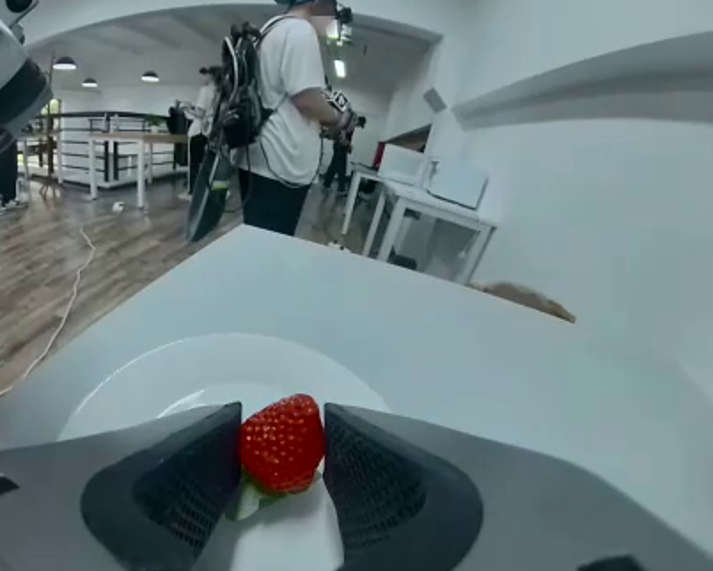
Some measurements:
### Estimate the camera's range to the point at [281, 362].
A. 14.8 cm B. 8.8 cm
A

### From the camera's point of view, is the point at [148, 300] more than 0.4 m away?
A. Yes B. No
B

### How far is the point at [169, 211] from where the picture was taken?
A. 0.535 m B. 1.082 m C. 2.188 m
C

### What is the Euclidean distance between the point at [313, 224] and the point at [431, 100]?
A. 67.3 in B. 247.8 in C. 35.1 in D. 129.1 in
A

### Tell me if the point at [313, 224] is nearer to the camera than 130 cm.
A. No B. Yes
A

